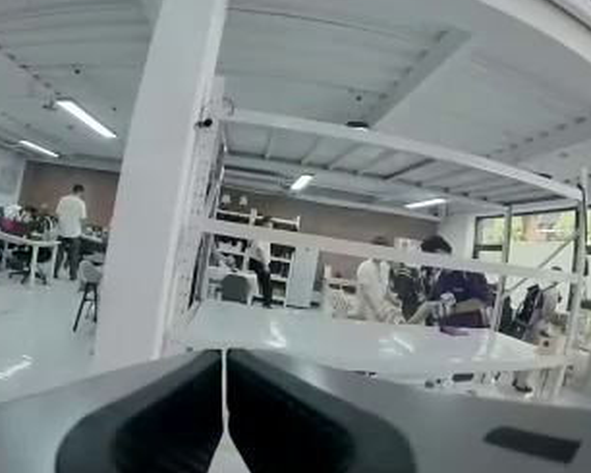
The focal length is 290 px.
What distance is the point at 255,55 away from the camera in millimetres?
2082

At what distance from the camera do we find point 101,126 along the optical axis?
2840 millimetres

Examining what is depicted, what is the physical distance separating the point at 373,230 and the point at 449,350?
3.337m

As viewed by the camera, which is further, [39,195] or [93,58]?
[39,195]

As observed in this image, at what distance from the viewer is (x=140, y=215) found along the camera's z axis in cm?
83.4

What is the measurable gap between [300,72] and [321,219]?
2.379m

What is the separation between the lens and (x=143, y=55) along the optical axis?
205.5 cm

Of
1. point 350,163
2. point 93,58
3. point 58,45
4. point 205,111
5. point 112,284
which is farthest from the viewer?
point 93,58

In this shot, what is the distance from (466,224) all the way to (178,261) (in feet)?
15.986

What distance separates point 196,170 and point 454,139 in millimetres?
3467

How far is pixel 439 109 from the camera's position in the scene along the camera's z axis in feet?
8.840

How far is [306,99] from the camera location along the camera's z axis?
2.801 m

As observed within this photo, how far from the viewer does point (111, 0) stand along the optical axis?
1.346 m

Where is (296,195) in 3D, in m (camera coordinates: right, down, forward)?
(0.023, -0.587, 4.247)

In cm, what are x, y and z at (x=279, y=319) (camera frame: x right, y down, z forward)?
(-7.2, 40.8, 142.5)

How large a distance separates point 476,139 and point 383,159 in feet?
8.946

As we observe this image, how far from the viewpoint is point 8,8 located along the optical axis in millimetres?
1116

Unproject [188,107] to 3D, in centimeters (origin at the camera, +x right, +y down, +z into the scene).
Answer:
(-34.1, -43.1, 85.8)

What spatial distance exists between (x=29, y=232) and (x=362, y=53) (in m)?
4.968

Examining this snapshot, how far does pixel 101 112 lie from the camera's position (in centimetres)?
329.5

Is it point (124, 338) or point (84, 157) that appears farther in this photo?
point (84, 157)

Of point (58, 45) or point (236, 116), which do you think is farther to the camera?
point (58, 45)

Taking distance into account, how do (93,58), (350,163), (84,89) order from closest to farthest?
1. (350,163)
2. (93,58)
3. (84,89)
